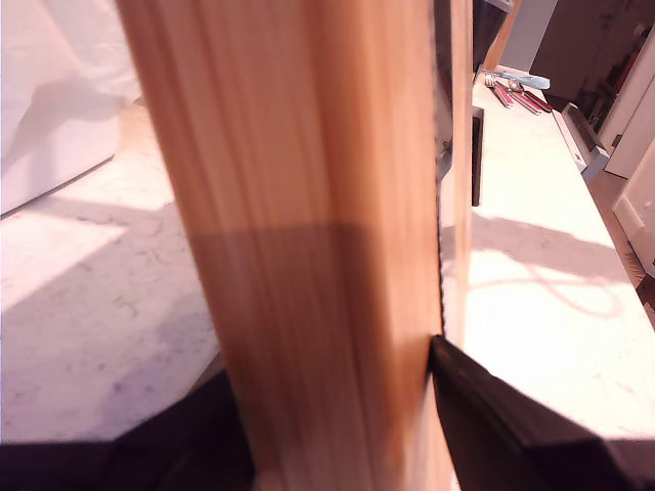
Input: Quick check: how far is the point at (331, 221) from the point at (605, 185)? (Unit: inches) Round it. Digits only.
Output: 115
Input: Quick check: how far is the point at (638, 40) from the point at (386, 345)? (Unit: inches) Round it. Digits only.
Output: 130
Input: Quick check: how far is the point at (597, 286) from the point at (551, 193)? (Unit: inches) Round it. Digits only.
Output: 7
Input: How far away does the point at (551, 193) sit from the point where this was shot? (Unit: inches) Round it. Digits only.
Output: 21
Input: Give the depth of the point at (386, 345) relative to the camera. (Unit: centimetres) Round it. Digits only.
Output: 8
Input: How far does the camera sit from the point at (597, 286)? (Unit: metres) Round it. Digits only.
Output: 0.37
